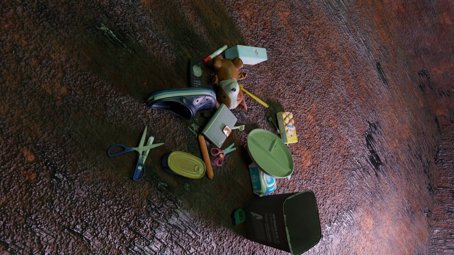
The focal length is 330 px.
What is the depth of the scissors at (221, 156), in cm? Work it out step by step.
Edge pixels: (210, 153), (234, 144)
Actual span across the view ≈ 9.3 cm
Span in the image = √((234 - 210)² + (153 - 144)²) = 26 px
Distance = focal length × actual span / span in the image = 330 × 9.3 / 26 = 118.0 cm
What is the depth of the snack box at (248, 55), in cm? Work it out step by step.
Edge pixels: (224, 52), (267, 57)
Actual span across the view ≈ 17.3 cm
Span in the image = √((267 - 224)² + (57 - 52)²) = 43 px
Distance = focal length × actual span / span in the image = 330 × 17.3 / 43 = 132.8 cm
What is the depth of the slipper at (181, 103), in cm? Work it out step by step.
Edge pixels: (148, 105), (216, 100)
Actual span across the view ≈ 22.0 cm
Span in the image = √((216 - 148)² + (105 - 100)²) = 68 px
Distance = focal length × actual span / span in the image = 330 × 22.0 / 68 = 106.8 cm
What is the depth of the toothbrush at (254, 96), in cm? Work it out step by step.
Edge pixels: (239, 85), (268, 107)
Actual span across the view ≈ 15.1 cm
Span in the image = √((268 - 239)² + (107 - 85)²) = 36 px
Distance = focal length × actual span / span in the image = 330 × 15.1 / 36 = 138.4 cm
